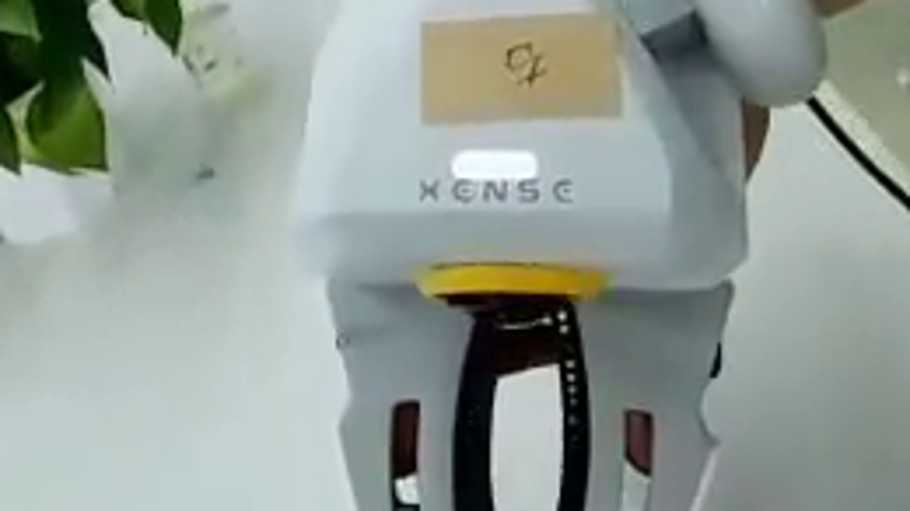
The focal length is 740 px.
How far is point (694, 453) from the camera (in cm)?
15.2
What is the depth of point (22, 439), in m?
0.371
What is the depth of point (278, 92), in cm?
63.4
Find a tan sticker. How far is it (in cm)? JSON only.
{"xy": [512, 64], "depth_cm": 8.9}
